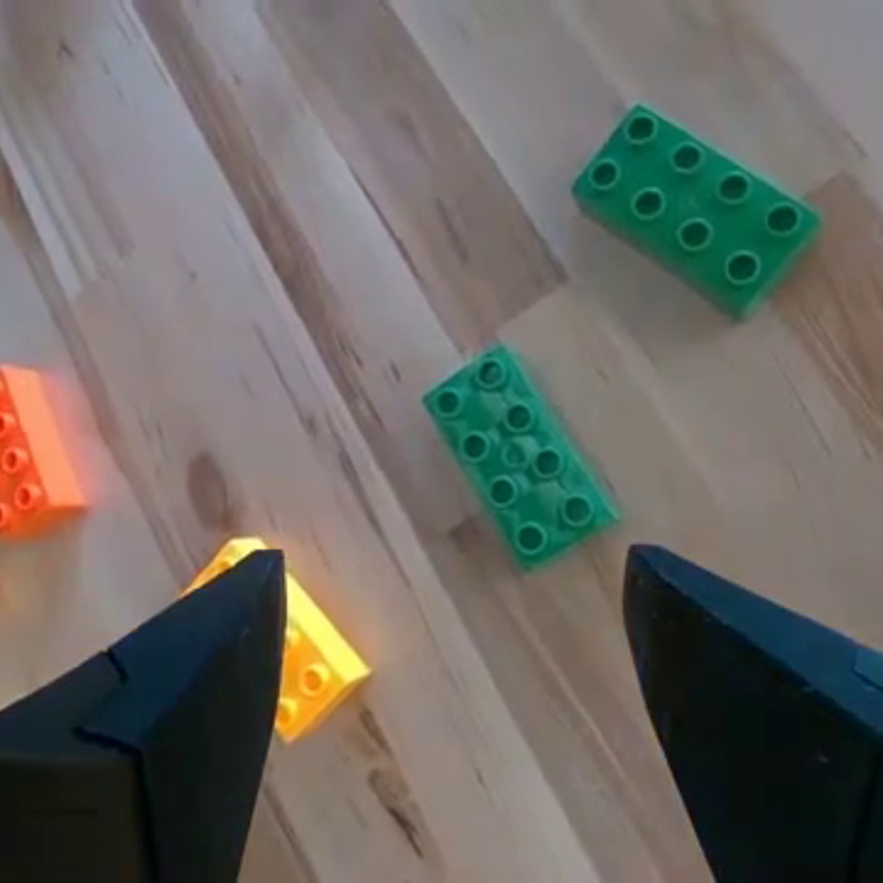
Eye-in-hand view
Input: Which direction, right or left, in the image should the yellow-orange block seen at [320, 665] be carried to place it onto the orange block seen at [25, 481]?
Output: left
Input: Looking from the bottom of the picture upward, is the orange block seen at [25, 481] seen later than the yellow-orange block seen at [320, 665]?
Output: yes
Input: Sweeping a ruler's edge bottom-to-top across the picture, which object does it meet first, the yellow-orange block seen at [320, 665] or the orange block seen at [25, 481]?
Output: the yellow-orange block
